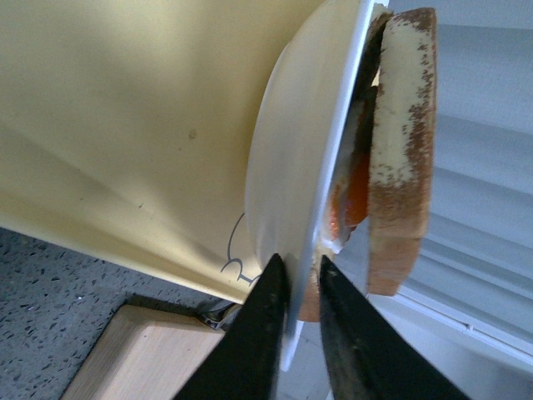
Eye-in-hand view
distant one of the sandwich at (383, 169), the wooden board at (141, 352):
the wooden board
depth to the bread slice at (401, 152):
8.7 centimetres
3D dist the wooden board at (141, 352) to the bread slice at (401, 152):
12.0 centimetres
